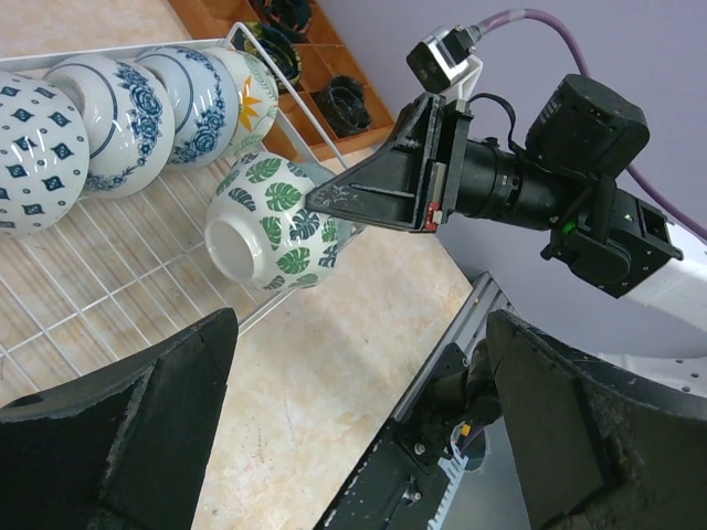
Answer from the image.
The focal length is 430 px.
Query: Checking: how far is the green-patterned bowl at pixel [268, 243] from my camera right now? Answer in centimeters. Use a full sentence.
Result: Along the camera's viewing axis, the green-patterned bowl at pixel [268, 243] is 30.6cm out.
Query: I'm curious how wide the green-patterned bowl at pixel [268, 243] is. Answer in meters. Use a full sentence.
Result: The green-patterned bowl at pixel [268, 243] has a width of 0.098m.
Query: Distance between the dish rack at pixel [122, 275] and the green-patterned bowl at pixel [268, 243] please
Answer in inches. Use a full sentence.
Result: Taking depth into account, the dish rack at pixel [122, 275] and the green-patterned bowl at pixel [268, 243] are 7.5in apart.
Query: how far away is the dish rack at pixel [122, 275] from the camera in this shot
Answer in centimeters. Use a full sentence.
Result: The dish rack at pixel [122, 275] sits 40.5cm from the camera.
